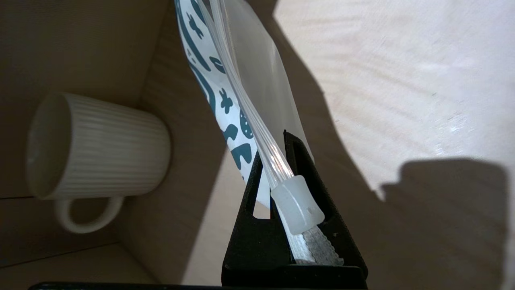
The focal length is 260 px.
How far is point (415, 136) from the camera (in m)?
0.163
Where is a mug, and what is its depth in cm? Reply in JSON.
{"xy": [99, 144], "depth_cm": 21.0}
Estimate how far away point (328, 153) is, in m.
0.188
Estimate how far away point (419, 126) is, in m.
0.162
